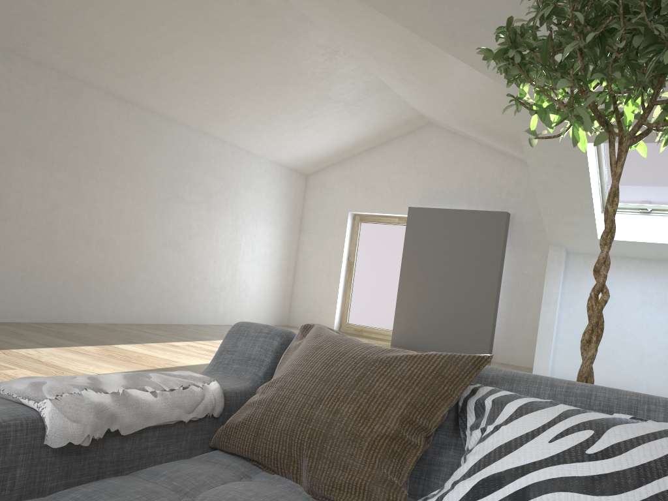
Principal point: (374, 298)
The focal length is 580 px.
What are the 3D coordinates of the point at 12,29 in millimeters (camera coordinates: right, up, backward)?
(-3482, 2597, -5578)

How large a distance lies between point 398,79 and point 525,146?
224 centimetres

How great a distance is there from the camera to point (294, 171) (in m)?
10.2

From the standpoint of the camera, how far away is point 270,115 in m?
8.20

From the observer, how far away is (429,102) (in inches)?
306

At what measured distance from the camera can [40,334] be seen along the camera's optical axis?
5605mm

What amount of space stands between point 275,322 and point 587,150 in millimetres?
6306

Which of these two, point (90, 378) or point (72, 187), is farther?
point (72, 187)

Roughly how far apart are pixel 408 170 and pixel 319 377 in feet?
28.6

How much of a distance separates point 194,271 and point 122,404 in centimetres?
764

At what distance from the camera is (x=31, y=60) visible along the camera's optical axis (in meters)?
6.07

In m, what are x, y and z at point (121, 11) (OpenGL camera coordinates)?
(-2.46, 2.80, -5.65)

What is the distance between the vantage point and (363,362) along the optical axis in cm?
126

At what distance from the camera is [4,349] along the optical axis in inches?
178

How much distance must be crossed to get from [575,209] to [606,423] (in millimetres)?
6022

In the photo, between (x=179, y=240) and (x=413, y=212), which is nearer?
(x=179, y=240)

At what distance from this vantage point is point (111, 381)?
120cm

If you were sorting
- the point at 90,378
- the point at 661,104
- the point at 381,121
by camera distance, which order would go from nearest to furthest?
1. the point at 90,378
2. the point at 661,104
3. the point at 381,121

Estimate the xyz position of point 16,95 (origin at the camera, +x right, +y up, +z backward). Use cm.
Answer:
(-369, 209, -598)

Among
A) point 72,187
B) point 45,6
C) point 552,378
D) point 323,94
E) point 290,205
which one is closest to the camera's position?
point 552,378

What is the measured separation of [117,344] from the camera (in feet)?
18.4

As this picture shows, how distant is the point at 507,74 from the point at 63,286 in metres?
6.44

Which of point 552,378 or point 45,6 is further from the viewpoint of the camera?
point 45,6
